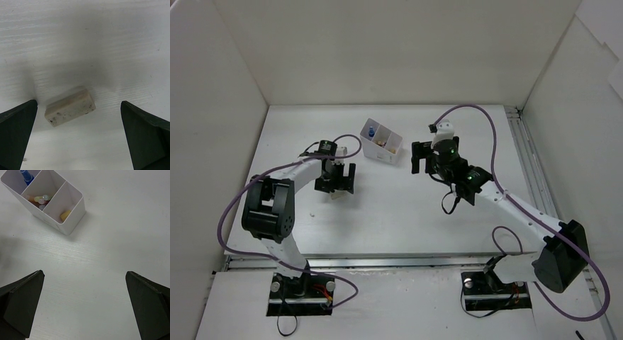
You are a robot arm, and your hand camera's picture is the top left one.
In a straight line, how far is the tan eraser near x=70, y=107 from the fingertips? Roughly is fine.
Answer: 0.01 m.
